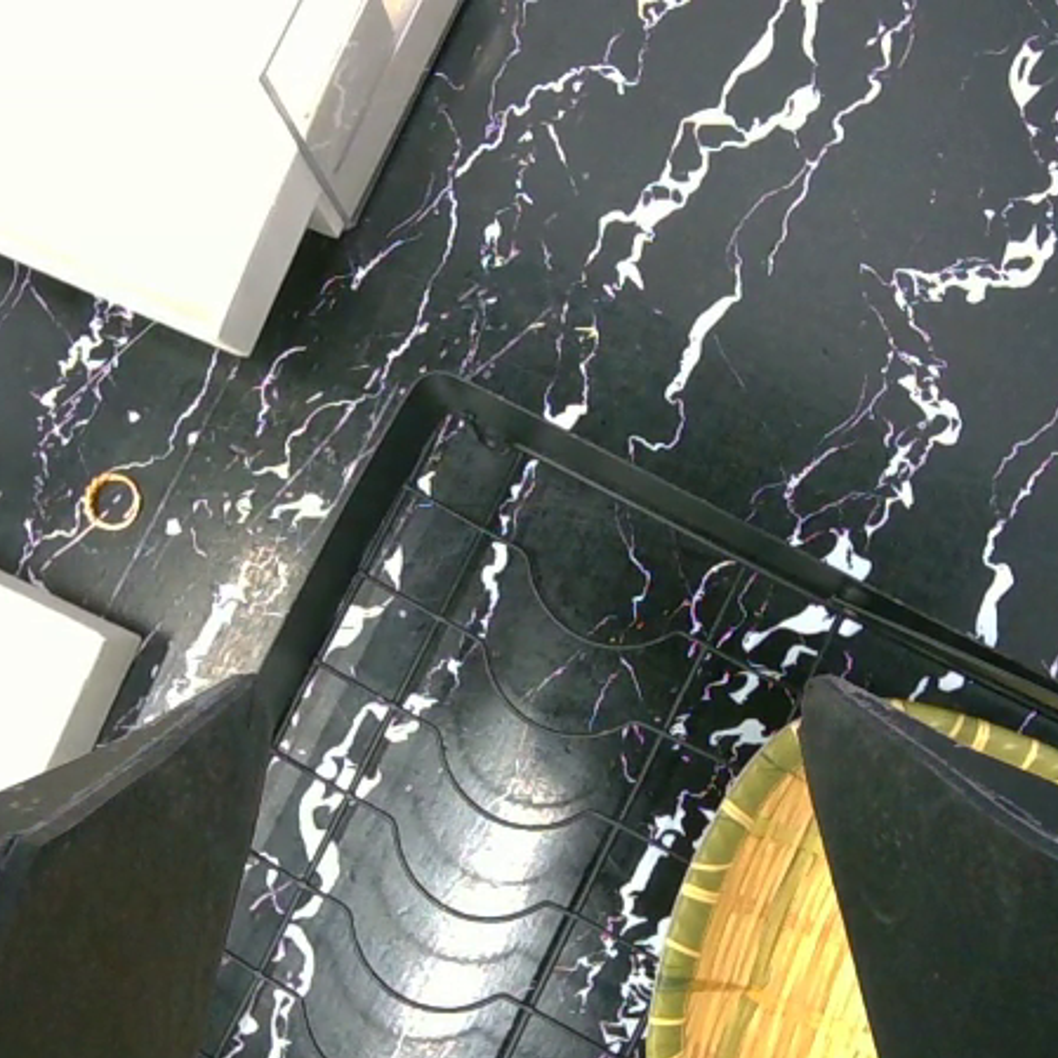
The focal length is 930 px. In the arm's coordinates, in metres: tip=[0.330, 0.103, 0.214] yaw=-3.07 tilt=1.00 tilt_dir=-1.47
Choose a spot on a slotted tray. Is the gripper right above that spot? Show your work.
Slotted tray: at (536, 658)
Spot straight below the gripper: (569, 695)
Offset right in the picture ≈ -0.013 m
Offset up in the picture ≈ 0.014 m
Picture right, in the arm's axes = (cos(yaw), sin(yaw)) = (cos(-3.07), sin(-3.07)) = (-0.997, -0.072)
Picture up, in the arm's axes = (-sin(yaw), cos(yaw)) = (0.072, -0.997)
Move = offset right · picture right + offset up · picture up = -0.013 · (-0.997, -0.072) + 0.014 · (0.072, -0.997) = (0.014, -0.013) m
Goal = tip + move = (0.330, 0.103) + (0.014, -0.013) = (0.344, 0.090) m
Distance to move = √(0.014² + (-0.013)²) = 0.019 m
Lined up (within 0.02 m)? 0.019 < 0.02, so yes
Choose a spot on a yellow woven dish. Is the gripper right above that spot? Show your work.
Yellow woven dish: at (759, 1037)
Spot straight below the gripper: (569, 695)
Offset right in the picture ≈ 0.061 m
Offset up in the picture ≈ -0.112 m
Picture right, in the arm's axes = (cos(yaw), sin(yaw)) = (cos(-3.07), sin(-3.07)) = (-0.997, -0.072)
Picture up, in the arm's axes = (-sin(yaw), cos(yaw)) = (0.072, -0.997)
Move = offset right · picture right + offset up · picture up = 0.061 · (-0.997, -0.072) + (-0.112) · (0.072, -0.997) = (-0.069, 0.107) m
Goal = tip + move = (0.330, 0.103) + (-0.069, 0.107) = (0.261, 0.210) m
Distance to move = √((-0.069)² + 0.107²) = 0.127 m
Lined up (within 0.02 m)? 0.127 ≥ 0.02, so no
